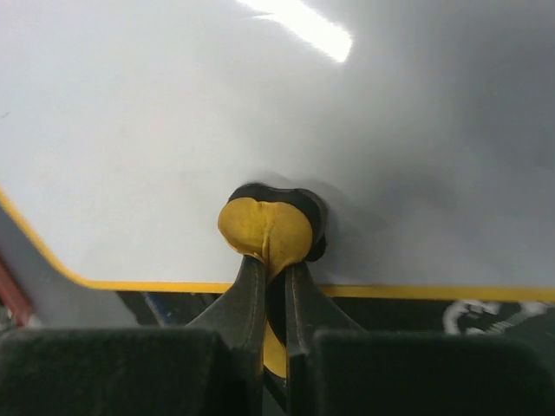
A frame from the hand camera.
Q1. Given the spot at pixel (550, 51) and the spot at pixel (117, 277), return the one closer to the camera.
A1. The spot at pixel (550, 51)

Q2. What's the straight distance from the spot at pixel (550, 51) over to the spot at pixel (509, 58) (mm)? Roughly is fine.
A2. 12mm

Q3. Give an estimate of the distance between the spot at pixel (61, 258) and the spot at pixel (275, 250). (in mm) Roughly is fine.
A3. 155mm

